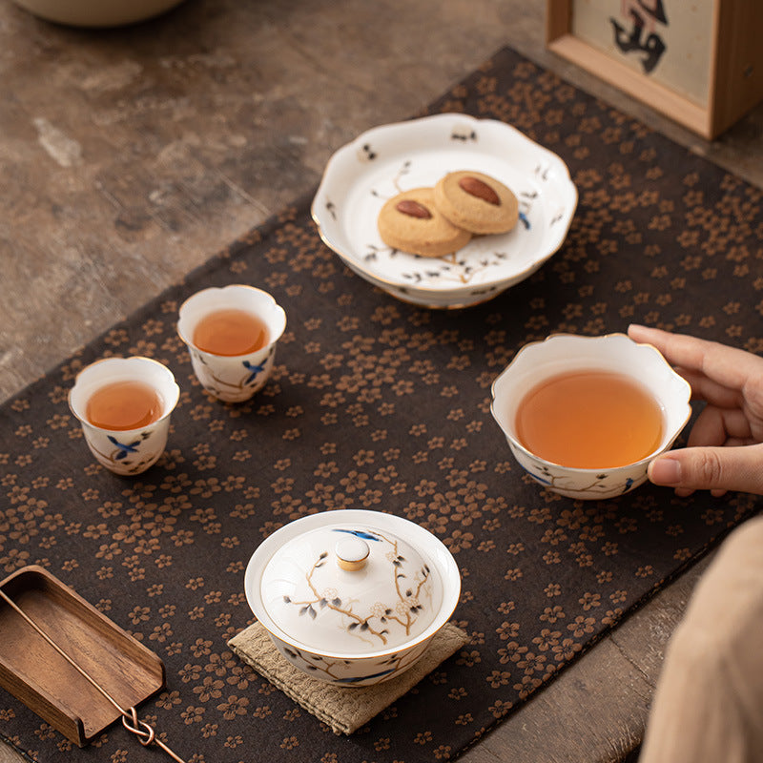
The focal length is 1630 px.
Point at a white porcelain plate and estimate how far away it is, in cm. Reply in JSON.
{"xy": [425, 167], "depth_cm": 98.7}
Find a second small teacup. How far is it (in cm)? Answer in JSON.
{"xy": [232, 339], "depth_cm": 87.2}
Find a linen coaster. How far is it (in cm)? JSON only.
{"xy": [337, 696], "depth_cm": 75.5}
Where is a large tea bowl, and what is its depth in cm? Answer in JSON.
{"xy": [353, 593], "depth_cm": 71.1}
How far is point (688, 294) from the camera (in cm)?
92.7
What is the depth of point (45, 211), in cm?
101.6
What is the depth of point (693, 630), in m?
0.53
